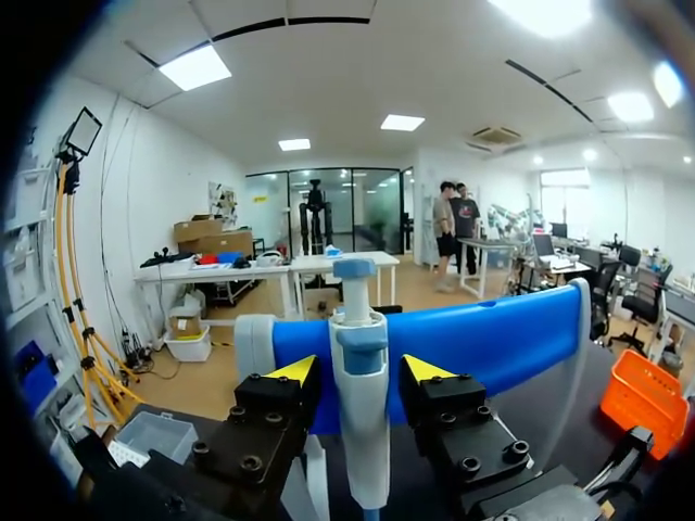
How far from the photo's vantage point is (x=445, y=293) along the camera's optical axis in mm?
3094

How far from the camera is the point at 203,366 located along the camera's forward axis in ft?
4.767

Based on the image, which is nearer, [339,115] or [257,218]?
[339,115]

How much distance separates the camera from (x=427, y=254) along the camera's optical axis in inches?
184.37

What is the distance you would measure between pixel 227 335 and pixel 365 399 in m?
2.367

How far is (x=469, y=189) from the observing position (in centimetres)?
442.2

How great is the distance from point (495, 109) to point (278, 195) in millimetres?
5010

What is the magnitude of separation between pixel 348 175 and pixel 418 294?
370.8cm

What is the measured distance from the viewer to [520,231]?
6.925 ft

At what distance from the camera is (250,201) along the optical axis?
5.204 metres

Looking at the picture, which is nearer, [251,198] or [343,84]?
[343,84]

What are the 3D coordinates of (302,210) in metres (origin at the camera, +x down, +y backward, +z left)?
(-0.809, -2.880, 0.738)

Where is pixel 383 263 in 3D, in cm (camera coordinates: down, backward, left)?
(-6.3, -166.6, -18.0)

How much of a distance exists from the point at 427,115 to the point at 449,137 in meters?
1.053

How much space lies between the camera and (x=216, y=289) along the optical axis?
257.8 centimetres

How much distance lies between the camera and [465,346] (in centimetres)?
12.4

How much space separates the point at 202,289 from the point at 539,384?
3.279 meters

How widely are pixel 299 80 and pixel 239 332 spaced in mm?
2730

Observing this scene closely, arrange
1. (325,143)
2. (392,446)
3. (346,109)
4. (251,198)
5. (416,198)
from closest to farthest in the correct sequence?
(392,446) → (346,109) → (325,143) → (416,198) → (251,198)

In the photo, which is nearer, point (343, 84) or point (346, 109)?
point (343, 84)

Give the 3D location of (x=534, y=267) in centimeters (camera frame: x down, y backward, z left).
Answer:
(-3.5, -143.5, -138.5)

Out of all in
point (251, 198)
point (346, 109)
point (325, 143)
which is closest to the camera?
point (346, 109)

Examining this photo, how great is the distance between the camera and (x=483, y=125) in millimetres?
2693
